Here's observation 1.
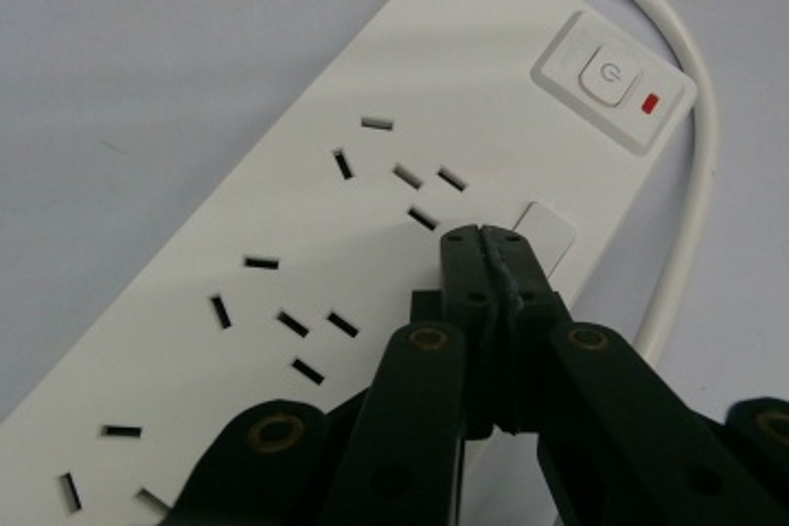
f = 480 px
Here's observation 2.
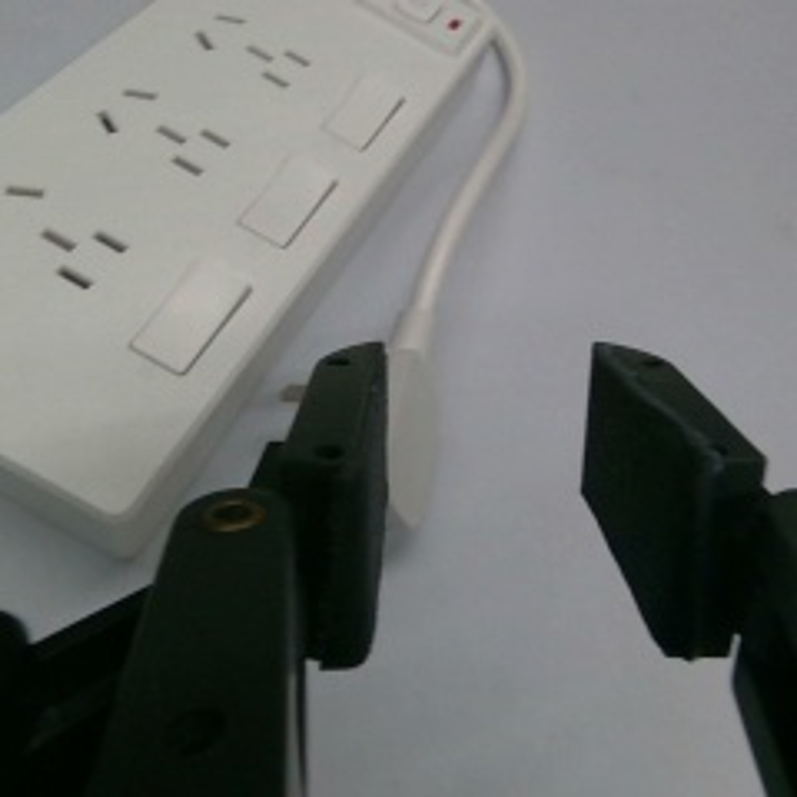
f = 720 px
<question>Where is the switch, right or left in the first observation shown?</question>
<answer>right</answer>
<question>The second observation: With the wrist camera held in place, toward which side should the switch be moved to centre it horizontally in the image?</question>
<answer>right</answer>
